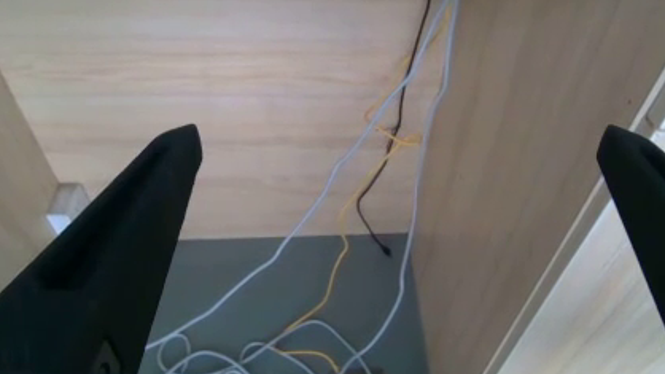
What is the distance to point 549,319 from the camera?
1.789 feet

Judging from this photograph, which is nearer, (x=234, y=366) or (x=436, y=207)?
(x=436, y=207)

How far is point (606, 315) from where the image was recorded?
21.20 inches

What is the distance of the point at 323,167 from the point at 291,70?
0.24 meters

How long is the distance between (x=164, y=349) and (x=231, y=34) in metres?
0.62

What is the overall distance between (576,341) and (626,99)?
31.9cm

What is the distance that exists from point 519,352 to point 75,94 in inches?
30.66

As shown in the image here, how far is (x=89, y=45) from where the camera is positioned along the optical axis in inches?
32.04

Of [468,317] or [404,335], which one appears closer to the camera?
[468,317]

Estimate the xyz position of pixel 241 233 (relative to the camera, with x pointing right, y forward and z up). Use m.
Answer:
(-0.202, 1.183, -0.102)

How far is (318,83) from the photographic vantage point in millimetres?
872

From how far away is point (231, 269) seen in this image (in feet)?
3.72

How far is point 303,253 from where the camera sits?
3.783 ft

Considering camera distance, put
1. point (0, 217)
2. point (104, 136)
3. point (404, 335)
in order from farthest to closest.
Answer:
1. point (404, 335)
2. point (104, 136)
3. point (0, 217)

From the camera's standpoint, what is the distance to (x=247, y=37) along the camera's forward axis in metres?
0.81

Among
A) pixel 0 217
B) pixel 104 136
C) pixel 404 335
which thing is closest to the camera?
pixel 0 217

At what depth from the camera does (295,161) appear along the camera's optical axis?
1012 millimetres

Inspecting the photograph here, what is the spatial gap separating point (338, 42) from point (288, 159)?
10.92 inches

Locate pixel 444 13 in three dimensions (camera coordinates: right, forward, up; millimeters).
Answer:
(165, 754, 255)

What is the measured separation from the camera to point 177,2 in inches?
29.98

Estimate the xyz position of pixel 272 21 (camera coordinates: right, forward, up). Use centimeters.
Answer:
(-9.0, 78.6, 24.9)

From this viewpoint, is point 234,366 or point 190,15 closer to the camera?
point 190,15

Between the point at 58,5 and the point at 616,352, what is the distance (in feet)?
2.86
